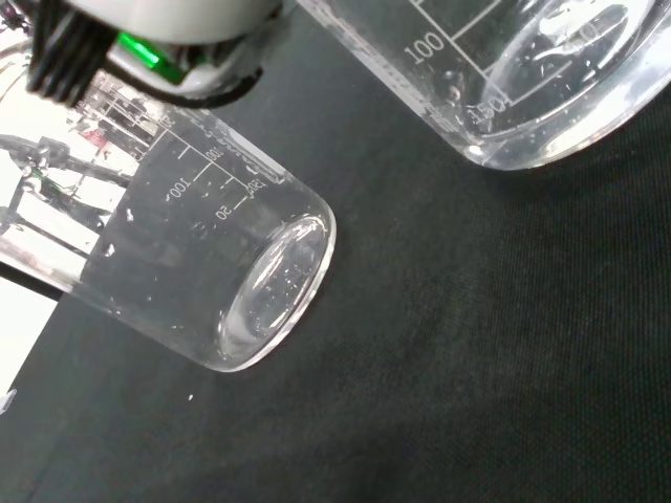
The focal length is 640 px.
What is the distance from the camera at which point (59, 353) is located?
404 millimetres

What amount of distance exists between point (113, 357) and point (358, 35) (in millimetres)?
231

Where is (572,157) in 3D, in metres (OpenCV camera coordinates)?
(0.046, -0.019, 0.126)

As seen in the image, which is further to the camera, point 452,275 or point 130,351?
point 130,351

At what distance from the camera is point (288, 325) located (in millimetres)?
177

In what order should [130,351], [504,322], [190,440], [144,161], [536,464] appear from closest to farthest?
[536,464]
[504,322]
[144,161]
[190,440]
[130,351]

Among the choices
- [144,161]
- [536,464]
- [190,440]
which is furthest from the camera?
[190,440]

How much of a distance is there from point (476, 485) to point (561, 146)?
0.064 meters

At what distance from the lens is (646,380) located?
8.8 cm

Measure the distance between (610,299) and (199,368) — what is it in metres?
0.146

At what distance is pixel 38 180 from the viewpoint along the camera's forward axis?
150 millimetres

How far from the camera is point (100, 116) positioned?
15.3cm

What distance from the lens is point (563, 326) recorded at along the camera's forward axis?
104mm

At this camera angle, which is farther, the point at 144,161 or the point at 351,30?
the point at 144,161

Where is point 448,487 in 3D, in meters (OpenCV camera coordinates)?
(0.018, 0.038, 0.104)

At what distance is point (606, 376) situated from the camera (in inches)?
3.65

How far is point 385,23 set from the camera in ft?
0.368

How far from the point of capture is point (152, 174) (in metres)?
0.161

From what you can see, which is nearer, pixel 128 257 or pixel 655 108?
pixel 655 108

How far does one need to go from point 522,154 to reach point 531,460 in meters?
0.060

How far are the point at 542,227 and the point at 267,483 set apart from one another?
0.267 ft

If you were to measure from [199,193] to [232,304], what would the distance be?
0.032m

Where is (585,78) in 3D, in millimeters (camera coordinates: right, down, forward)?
(43, -31, 113)
